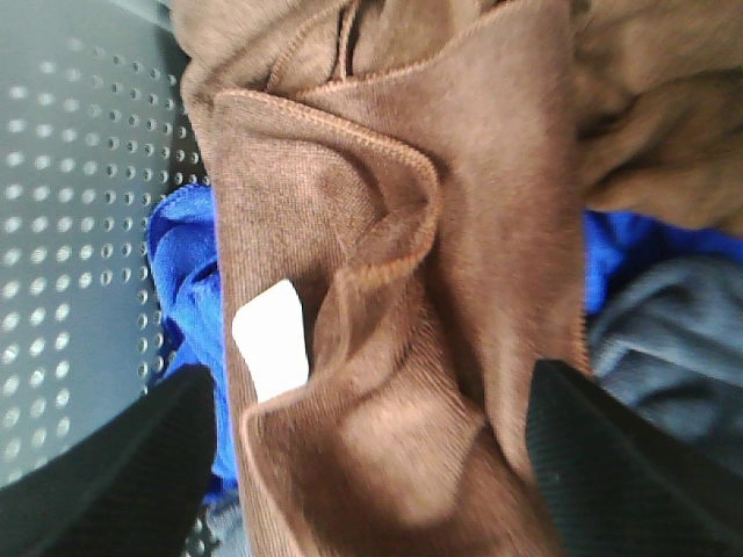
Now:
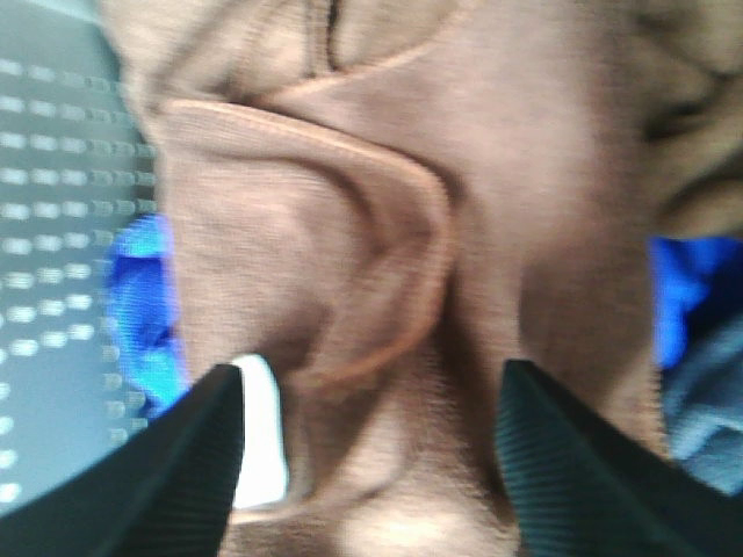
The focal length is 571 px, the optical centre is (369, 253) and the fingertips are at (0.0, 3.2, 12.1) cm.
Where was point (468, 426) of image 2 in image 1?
[442, 341]
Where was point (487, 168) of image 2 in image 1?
[465, 155]
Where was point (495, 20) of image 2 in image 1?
[477, 46]
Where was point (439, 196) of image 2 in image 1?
[429, 174]
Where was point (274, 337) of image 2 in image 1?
[292, 276]
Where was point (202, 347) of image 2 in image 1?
[237, 280]
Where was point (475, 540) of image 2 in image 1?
[446, 419]
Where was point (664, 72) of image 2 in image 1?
[595, 91]
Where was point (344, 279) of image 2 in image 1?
[352, 231]
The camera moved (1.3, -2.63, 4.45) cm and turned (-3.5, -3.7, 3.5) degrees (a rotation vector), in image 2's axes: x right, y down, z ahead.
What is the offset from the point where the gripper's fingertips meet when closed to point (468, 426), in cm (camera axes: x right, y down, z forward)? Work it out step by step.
Same point in image 1: (442, 341)
Lens distortion: small
Corrected for the turn = (442, 341) rotated by (3.5, 3.7, -3.5) degrees = (483, 301)
Shift in y = 301 − 426 = -125 px
Pixels from centre = 301 − 253 = 48 px
Depth = (focal length × move down − pixels from centre × move ahead) ÷ shift = (571 × (-2.63) − 48 × 4.45) ÷ (-125) = (-1501.73 − 213.6) ÷ (-125) = -1715.33 ÷ (-125) = 13.7 cm
Right of the camera = (x − centre x) × depth ÷ focal length = (468 − 369) × 13.7 ÷ 571 = 2.4 cm
Down from the camera = (y − centre y) × depth ÷ focal length = (426 − 253) × 13.7 ÷ 571 = 4.2 cm
From the fingertips = (right, down, depth) − fingertips = (2.4, 4.2, 13.7) − (0.0, 3.2, 12.1) = (2.4, 1.0, 1.6) cm
Between the fingers? maybe
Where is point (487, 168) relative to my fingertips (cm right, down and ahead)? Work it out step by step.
Same point in image 1: (465, 155)
Lens distortion: small
Corrected for the turn = (465, 155) rotated by (3.5, 3.7, -3.5) degrees = (497, 110)
Shift in y = 110 − 168 = -58 px
Pixels from centre = 110 − 253 = -143 px
Depth = (focal length × move down − pixels from centre × move ahead) ÷ shift = (571 × (-2.63) − (-143) × 4.45) ÷ (-58) = (-1501.73 − (-636.35)) ÷ (-58) = -865.38 ÷ (-58) = 14.9 cm
Right of the camera = (x − centre x) × depth ÷ focal length = (487 − 369) × 14.9 ÷ 571 = 3.1 cm
Down from the camera = (y − centre y) × depth ÷ focal length = (168 − 253) × 14.9 ÷ 571 = -2.2 cm
From the fingertips = (right, down, depth) − fingertips = (3.1, -2.2, 14.9) − (0.0, 3.2, 12.1) = (3.1, -5.4, 2.8) cm
Between the fingers? no
